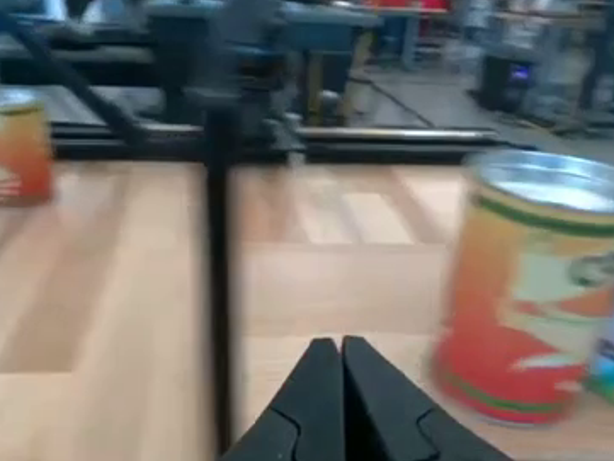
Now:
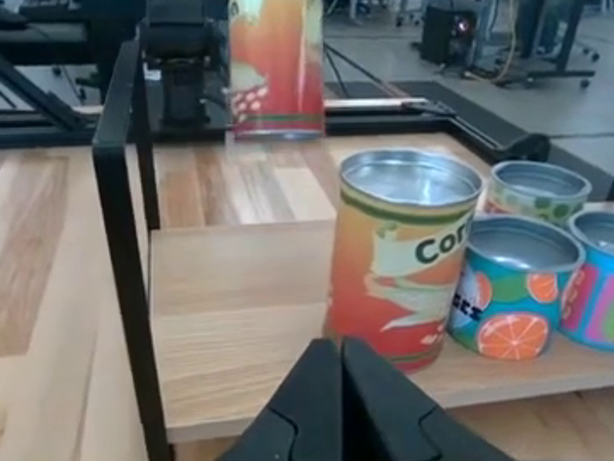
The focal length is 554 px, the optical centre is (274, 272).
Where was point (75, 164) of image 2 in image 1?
[137, 178]
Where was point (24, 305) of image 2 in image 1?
[74, 317]
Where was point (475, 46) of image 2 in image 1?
[531, 96]
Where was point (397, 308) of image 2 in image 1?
[534, 343]
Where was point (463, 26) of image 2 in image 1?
[521, 75]
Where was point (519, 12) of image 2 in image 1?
[581, 64]
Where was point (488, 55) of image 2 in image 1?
[546, 104]
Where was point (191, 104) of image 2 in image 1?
[258, 123]
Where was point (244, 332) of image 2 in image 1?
hidden
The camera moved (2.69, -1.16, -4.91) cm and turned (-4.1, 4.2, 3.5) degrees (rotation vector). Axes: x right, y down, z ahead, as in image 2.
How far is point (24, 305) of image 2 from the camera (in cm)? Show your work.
Same point in image 1: (74, 317)
Lens distortion: small
With the camera's turn undone = (74, 317) rotated by (4.1, -4.2, -3.5) degrees = (30, 292)
Shift in y = 292 - 305 = -13 px
Pixels from centre = 292 - 272 = 20 px
Depth = (focal length · move down - pixels from centre · move ahead) / shift = (554 · (-1.16) - 20 · (-4.91)) / (-13) = (-642.64 - (-98.2)) / (-13) = -544.44 / (-13) = 41.9 cm
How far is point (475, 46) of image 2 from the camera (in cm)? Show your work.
Same point in image 1: (531, 96)
Lens distortion: small
With the camera's turn undone = (531, 96) rotated by (4.1, -4.2, -3.5) degrees = (477, 43)
Shift in y = 43 - 46 = -3 px, too small to triangulate
Depth by eye ≈ 502.6 cm
